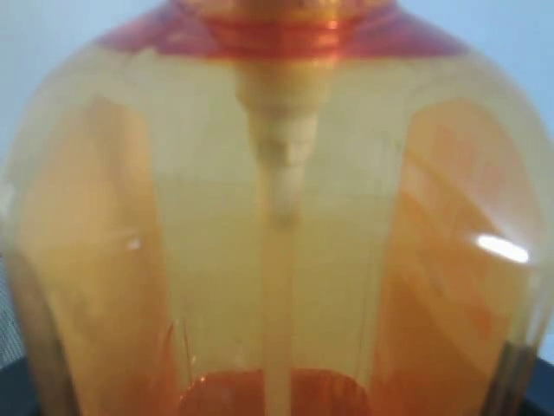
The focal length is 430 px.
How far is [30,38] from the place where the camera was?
1.310 feet

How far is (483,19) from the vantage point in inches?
14.74

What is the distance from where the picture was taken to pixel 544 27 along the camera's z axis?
14.36 inches

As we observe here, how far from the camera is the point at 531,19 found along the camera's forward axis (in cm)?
36.5

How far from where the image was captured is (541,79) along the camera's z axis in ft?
1.254

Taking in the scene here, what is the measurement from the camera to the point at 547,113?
38.8cm

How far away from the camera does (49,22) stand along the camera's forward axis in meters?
0.394
